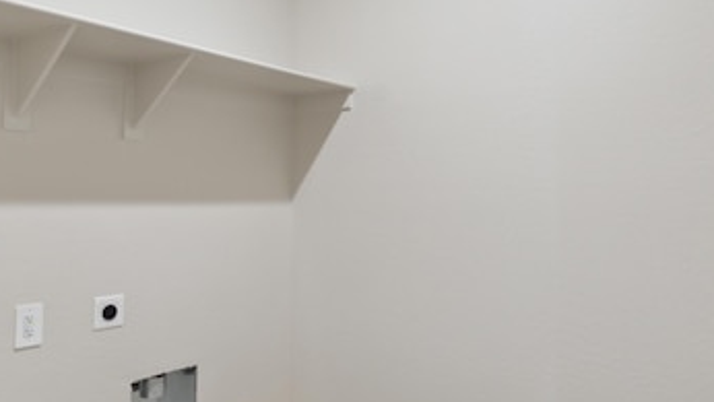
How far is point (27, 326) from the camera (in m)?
1.823
